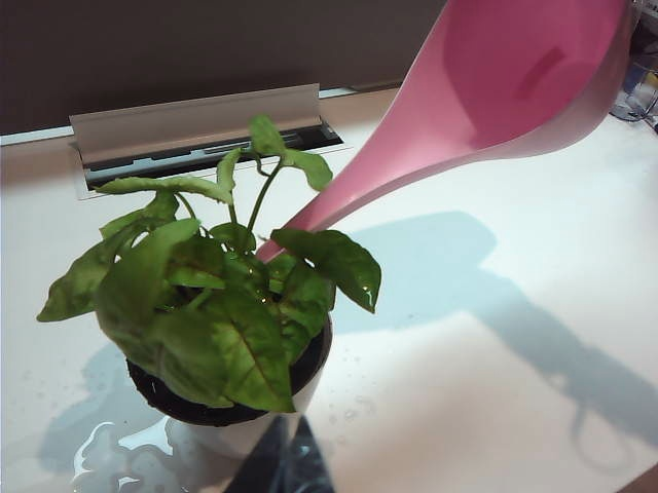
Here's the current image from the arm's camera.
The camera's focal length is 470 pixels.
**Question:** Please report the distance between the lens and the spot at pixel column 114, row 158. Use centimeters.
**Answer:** around 68.5 centimeters

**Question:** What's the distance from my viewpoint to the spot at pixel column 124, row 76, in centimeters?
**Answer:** around 66.7 centimeters

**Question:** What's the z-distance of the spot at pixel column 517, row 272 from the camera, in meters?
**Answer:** around 0.587 meters

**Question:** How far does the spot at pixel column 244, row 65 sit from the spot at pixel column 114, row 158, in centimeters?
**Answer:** around 24.4 centimeters

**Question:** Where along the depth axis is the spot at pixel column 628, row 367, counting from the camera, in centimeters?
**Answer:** around 49.9 centimeters

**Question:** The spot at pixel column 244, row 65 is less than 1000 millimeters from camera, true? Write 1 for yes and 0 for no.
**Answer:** 1

